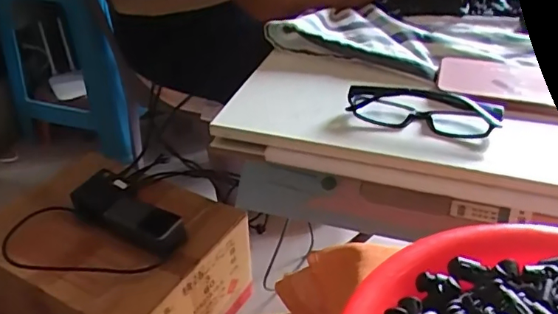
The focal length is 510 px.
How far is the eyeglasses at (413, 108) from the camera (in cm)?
47.0
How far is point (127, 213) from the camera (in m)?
0.80
